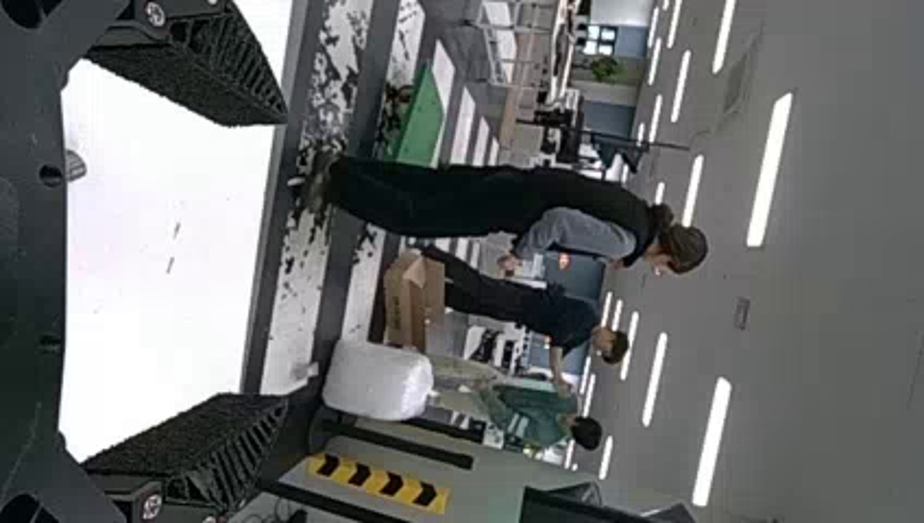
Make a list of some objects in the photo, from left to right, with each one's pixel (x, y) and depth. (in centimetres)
white plastic bag: [369, 380]; 248.9 cm
yellow black striped barrier: [395, 487]; 250.4 cm
brown cardboard box: [415, 284]; 329.3 cm
green board: [423, 118]; 284.5 cm
metal rack: [526, 75]; 671.6 cm
green plant: [604, 70]; 981.1 cm

